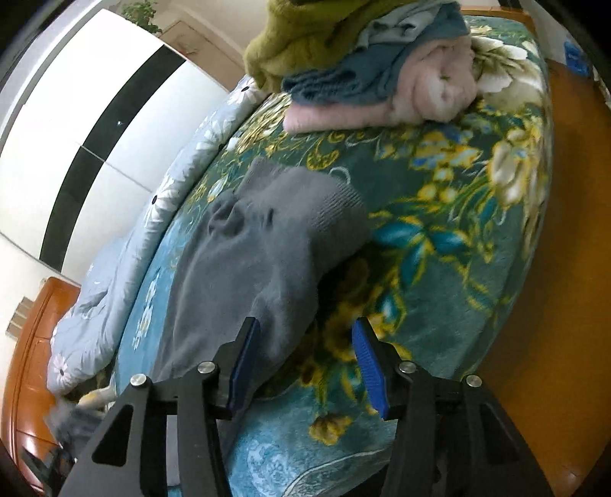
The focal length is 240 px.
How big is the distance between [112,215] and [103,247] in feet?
0.98

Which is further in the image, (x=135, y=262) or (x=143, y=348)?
(x=135, y=262)

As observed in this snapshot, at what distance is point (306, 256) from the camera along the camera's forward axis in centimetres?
12.4

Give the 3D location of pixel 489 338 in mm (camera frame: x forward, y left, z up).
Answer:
(103, -111, -45)

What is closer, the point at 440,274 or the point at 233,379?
the point at 233,379

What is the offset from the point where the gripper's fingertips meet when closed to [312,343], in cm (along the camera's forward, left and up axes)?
(3.6, -0.4, -2.2)

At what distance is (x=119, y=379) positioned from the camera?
0.53 meters

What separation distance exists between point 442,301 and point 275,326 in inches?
4.02

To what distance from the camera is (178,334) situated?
221 mm

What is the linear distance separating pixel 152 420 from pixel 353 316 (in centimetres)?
13.4

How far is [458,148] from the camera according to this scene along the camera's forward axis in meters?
0.15

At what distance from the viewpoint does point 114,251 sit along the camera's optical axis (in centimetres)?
114.9

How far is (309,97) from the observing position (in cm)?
20.6

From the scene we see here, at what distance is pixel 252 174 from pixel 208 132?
1.892 ft

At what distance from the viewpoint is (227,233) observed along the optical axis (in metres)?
0.18

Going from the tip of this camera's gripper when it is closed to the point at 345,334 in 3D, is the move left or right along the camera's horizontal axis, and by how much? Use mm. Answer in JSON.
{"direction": "right", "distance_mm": 27}

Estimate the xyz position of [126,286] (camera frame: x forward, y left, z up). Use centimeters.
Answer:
(62.0, 59.7, -7.6)

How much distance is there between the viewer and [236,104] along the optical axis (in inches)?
22.78

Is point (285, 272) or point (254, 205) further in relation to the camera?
point (254, 205)

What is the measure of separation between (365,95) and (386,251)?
13.9 centimetres

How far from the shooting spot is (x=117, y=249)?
117.2 cm

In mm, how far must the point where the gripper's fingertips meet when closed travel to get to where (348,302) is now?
45

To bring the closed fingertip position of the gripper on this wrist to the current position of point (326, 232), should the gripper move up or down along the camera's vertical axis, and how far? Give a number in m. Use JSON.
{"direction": "up", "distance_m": 0.053}

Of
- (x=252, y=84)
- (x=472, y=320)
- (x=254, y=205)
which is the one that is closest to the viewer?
(x=472, y=320)

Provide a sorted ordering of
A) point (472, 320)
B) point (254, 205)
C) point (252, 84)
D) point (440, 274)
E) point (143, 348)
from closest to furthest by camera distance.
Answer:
point (472, 320), point (440, 274), point (254, 205), point (143, 348), point (252, 84)

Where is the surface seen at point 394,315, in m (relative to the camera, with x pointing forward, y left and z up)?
(0.139, -0.057, -0.033)

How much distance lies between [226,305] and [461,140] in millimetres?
243
